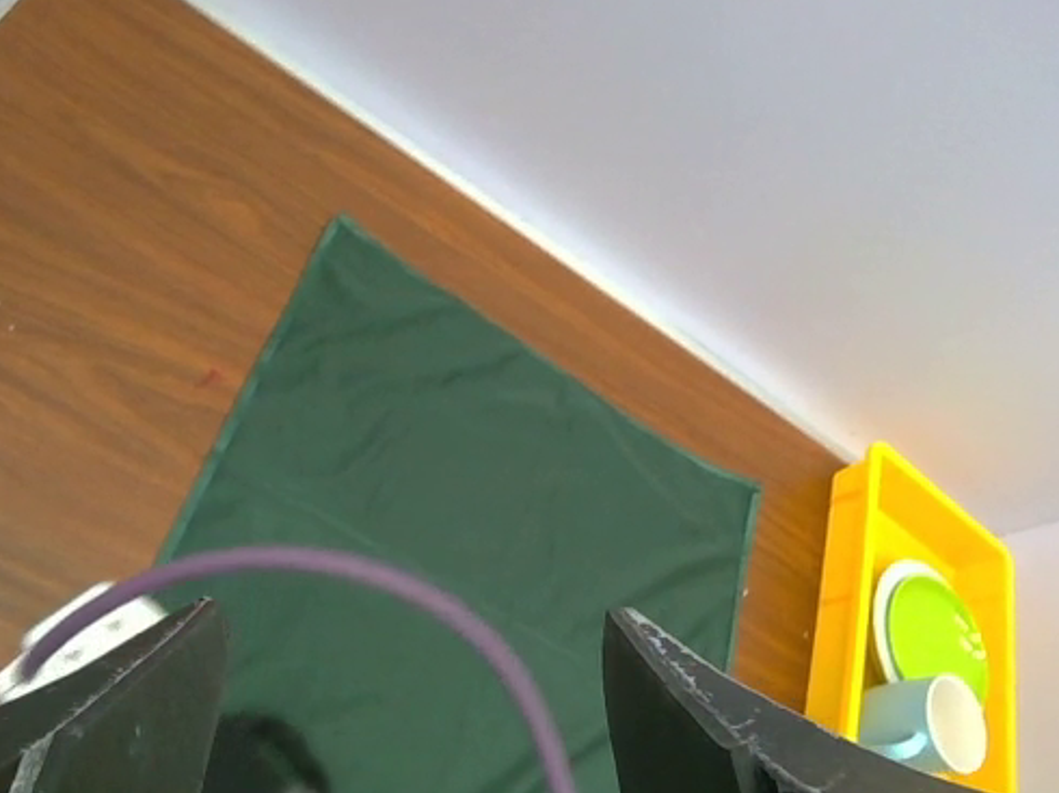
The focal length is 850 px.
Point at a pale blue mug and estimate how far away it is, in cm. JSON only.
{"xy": [928, 724], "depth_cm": 70.1}
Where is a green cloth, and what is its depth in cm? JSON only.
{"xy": [394, 433], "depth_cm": 64.1}
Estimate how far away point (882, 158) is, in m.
0.665
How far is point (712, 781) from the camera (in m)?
0.089
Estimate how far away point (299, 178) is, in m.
0.669
